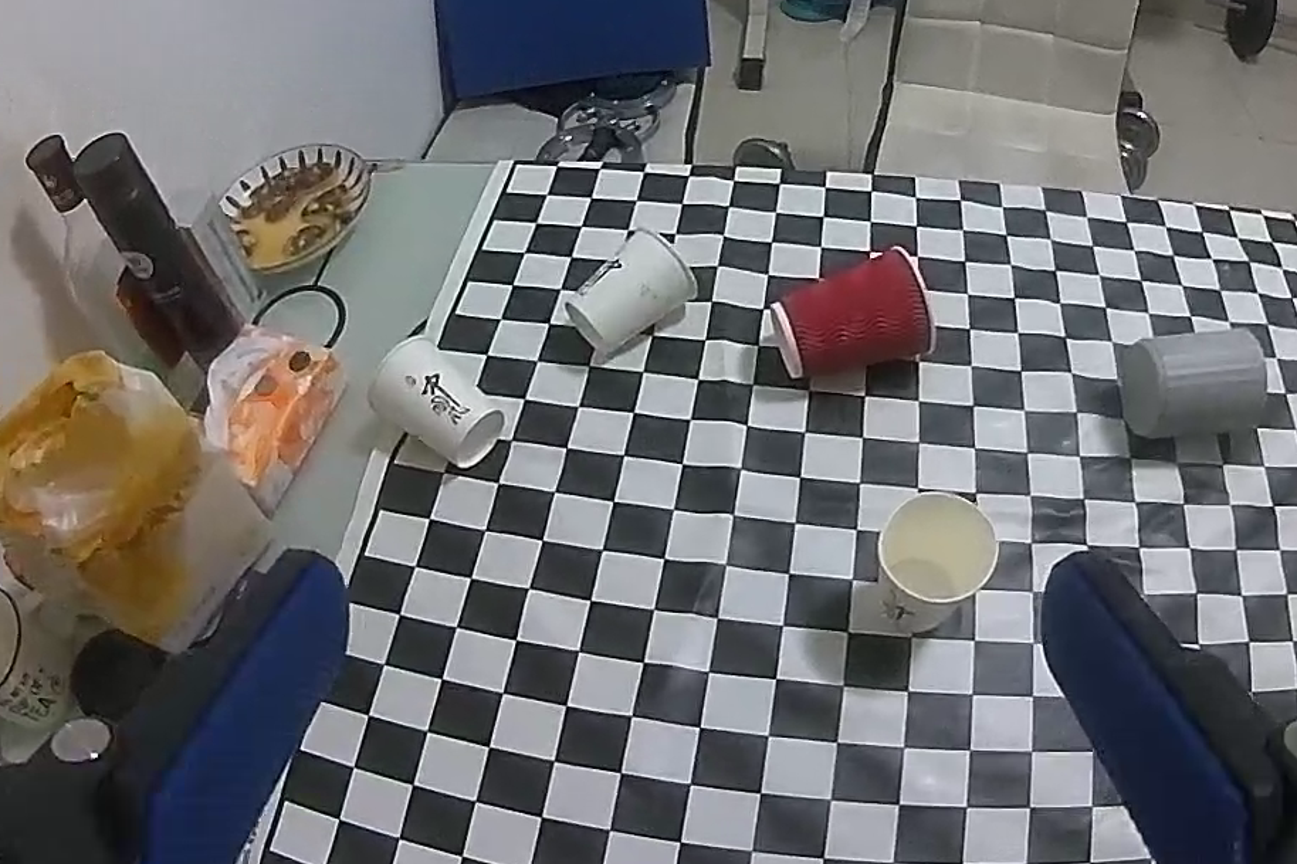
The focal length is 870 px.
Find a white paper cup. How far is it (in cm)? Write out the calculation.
Pixel: (419, 388)
Edge pixels: (383, 361), (494, 443)
Span in pixels = √((494 − 383)² + (443 − 361)²) = 138 px
True span ≈ 10.6 cm
Depth = focal length × true span ÷ span in pixels = 870 × 10.6 ÷ 138 = 66.8 cm
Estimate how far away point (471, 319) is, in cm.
75.6
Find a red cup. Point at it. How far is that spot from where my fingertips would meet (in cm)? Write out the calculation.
Where the fingertips would meet: at (687, 531), depth ≈ 13.1 cm
Red cup: at (862, 317), depth ≈ 65.5 cm
Ahead = object depth − fingertip depth = 65.5 − 13.1 = 52.4 cm
Right of the fingertips ≈ 13.1 cm
Down from the fingertips ≈ -2.5 cm
Distance = √(ahead² + right² + down²) = √(52.4² + 13.1² + (-2.5)²) = 54.1 cm
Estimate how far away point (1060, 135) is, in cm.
137.4
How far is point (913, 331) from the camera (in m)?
0.655
